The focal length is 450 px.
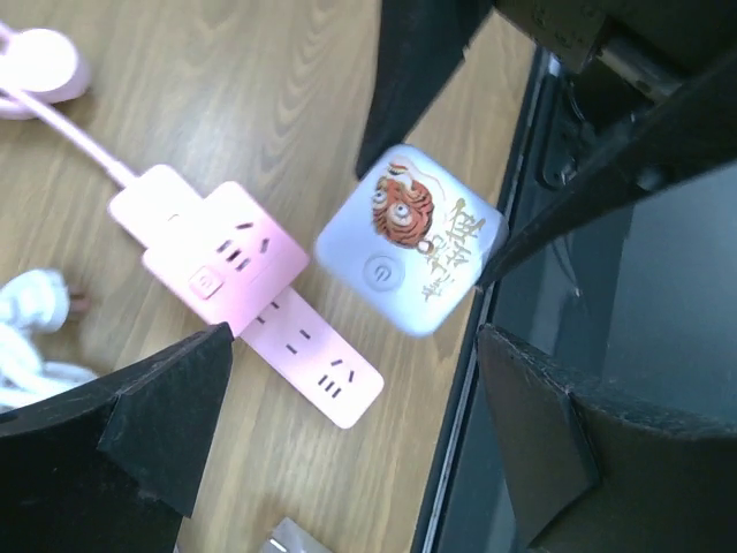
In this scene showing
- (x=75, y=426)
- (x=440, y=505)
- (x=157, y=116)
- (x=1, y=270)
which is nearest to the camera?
(x=75, y=426)

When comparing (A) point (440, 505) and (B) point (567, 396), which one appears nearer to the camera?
(B) point (567, 396)

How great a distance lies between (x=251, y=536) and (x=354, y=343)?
144 mm

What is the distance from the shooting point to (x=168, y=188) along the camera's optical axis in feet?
0.887

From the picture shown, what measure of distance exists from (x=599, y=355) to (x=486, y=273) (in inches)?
11.85

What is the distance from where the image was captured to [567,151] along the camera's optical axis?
16.29 inches

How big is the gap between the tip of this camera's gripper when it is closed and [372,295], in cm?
2.1

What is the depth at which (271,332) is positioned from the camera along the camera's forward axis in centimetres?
28.3

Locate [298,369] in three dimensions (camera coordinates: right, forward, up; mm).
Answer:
(-47, 288, -55)

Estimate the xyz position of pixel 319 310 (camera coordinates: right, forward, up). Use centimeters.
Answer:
(-3.8, 32.5, -2.0)

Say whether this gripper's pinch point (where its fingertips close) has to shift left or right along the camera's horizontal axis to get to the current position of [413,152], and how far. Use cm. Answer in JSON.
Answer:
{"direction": "right", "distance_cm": 2.1}

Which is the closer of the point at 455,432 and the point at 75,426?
the point at 75,426

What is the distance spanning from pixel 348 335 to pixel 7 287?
0.660 feet

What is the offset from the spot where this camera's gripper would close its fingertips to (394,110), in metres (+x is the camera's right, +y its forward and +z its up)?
(0.013, 0.002, 0.074)

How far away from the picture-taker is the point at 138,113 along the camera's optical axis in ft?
0.965

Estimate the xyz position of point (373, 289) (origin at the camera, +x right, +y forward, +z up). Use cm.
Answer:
(0.1, 16.5, -0.2)

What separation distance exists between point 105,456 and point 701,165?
13.3 cm

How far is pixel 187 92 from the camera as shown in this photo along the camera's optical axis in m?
0.306

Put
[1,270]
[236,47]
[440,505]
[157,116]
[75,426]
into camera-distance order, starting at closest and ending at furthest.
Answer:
[75,426]
[1,270]
[157,116]
[236,47]
[440,505]

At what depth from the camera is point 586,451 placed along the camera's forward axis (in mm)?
75

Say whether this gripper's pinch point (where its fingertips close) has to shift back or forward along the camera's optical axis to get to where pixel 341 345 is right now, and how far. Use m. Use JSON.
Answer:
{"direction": "forward", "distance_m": 0.149}

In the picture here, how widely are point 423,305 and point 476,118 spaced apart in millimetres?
279

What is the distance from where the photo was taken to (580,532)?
7.9cm

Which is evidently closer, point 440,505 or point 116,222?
point 116,222

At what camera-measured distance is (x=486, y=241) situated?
16.3cm

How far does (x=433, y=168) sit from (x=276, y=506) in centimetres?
25.1

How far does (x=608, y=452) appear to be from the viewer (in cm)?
6.8
